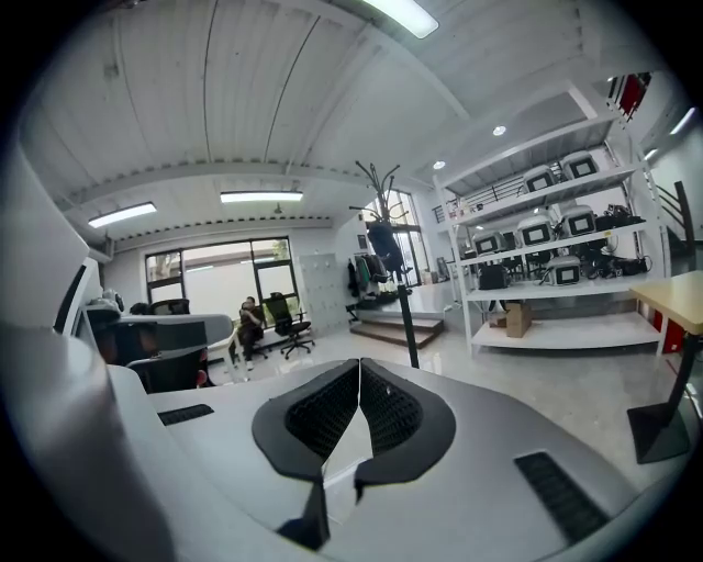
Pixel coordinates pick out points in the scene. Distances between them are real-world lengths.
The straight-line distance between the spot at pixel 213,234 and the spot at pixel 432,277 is 7.09 m.
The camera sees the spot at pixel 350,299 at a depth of 4.50 m.
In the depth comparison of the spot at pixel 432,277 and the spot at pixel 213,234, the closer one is the spot at pixel 213,234.
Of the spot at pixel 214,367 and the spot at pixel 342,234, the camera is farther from the spot at pixel 342,234.
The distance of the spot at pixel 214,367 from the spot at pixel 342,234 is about 4.41 m.
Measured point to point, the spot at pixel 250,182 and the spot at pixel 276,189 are 0.46 m apart.
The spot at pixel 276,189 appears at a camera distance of 2.49 m.
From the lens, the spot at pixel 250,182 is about 2.10 m away.
